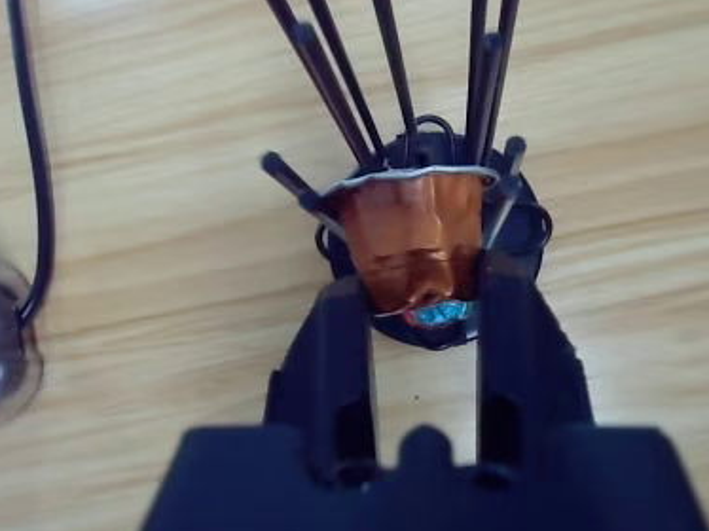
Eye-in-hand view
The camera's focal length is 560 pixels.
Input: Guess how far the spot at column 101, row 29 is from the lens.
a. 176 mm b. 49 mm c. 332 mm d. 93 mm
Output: c. 332 mm
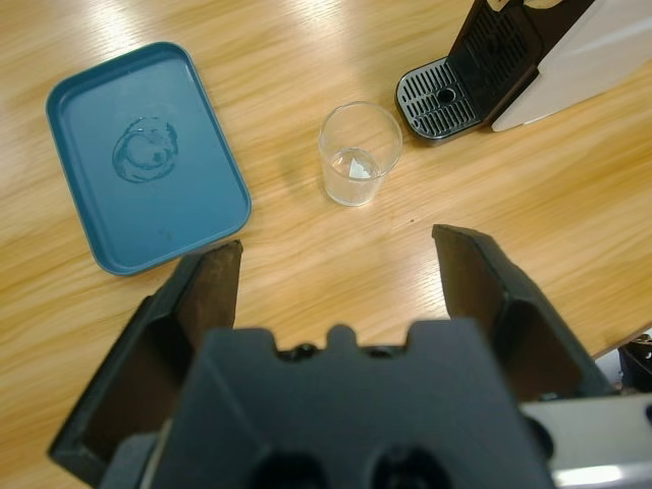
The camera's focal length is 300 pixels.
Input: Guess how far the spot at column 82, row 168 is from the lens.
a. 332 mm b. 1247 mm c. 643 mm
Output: a. 332 mm
